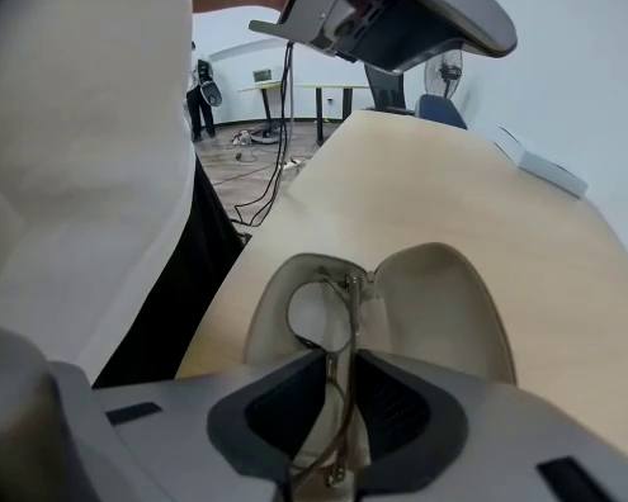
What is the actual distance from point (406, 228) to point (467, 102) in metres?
2.565

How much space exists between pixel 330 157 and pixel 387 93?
5.350ft

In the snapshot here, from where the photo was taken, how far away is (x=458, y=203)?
244mm

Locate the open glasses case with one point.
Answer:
[445,307]

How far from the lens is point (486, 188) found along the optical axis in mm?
272

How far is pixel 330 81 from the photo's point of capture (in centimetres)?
165.1

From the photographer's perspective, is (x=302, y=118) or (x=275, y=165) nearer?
(x=275, y=165)

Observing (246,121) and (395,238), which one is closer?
(395,238)

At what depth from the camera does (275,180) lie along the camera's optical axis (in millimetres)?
1885

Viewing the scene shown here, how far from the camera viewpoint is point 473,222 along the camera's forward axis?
21.5 cm

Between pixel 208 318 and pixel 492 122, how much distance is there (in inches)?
80.78

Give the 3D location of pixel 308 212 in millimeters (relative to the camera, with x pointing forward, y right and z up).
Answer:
(248, -7, 50)

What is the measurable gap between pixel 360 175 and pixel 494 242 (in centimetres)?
22.8

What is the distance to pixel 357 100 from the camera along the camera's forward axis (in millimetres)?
2413

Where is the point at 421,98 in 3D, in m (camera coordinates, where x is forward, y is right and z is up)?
(0.868, 0.614, 0.942)

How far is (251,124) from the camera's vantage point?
3230 millimetres

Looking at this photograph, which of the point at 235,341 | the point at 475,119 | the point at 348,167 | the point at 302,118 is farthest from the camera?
the point at 302,118

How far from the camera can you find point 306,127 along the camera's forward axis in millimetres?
2888
